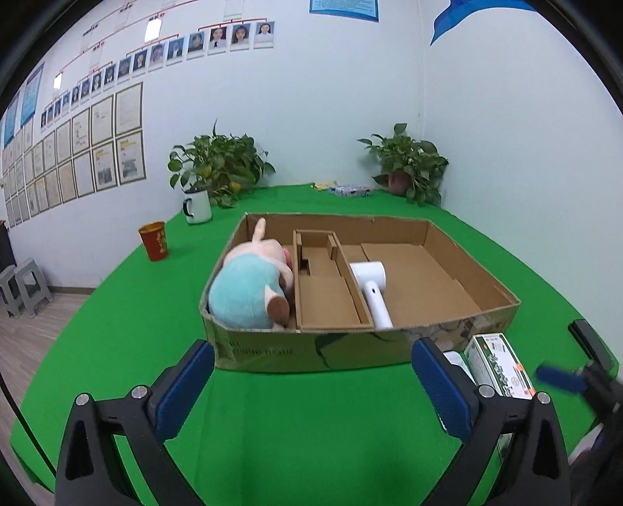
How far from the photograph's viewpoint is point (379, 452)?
0.184 meters

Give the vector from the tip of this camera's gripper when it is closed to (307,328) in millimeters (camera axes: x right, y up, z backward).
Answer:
(-5, -27, -117)

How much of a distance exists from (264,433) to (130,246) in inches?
68.78

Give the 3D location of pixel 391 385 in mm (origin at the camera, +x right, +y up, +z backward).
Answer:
(98, -142, -259)

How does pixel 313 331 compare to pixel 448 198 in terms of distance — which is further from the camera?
pixel 448 198

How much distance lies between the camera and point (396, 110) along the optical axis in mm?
1096

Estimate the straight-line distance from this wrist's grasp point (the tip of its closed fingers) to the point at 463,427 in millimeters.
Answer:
93

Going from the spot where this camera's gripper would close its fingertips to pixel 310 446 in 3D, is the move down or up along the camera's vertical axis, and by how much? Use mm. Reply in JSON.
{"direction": "down", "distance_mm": 143}

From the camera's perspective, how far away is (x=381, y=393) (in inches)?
9.84

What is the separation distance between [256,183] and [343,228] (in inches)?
35.15

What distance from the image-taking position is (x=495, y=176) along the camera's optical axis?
668 mm

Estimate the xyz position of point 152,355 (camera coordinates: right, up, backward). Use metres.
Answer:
(-0.235, -0.127, -0.278)

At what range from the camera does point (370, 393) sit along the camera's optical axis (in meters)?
0.250

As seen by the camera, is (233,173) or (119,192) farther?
(119,192)

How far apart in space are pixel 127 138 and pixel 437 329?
1.778m

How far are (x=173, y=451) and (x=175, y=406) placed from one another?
20.3 cm

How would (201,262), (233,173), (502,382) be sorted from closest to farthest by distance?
(502,382)
(201,262)
(233,173)

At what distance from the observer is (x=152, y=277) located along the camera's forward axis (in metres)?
0.462

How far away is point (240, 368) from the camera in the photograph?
27.1 cm

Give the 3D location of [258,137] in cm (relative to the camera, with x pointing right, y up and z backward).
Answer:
(-29.1, 72.2, -114.6)

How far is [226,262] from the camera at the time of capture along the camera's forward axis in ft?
1.066

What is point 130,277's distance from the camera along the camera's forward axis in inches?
18.16

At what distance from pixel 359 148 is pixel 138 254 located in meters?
1.203

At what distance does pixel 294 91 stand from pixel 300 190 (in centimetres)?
57.3

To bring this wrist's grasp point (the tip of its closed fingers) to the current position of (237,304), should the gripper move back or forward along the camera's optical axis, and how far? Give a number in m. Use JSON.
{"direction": "forward", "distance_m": 0.126}

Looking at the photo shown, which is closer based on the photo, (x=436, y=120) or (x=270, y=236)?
(x=270, y=236)

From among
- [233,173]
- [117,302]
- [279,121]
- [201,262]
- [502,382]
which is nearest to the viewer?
[502,382]
